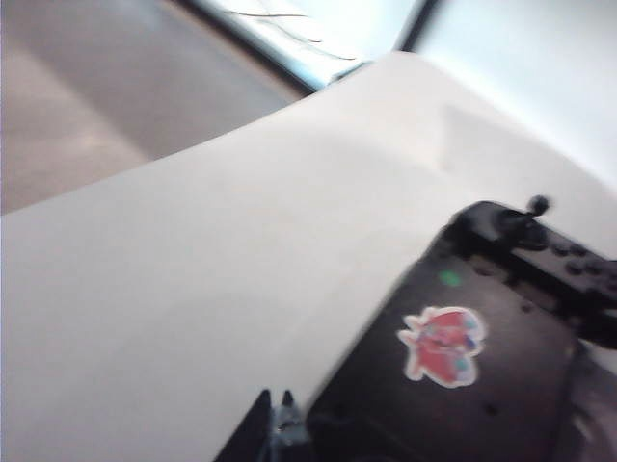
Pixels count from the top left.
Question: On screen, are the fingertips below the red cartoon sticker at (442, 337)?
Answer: Yes.

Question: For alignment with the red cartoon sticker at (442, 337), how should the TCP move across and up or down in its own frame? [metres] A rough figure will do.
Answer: Move the gripper 0.06 metres to the right and 0.05 metres down.

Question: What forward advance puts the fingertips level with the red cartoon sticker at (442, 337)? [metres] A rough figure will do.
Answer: 0.08 metres in the pointing direction.

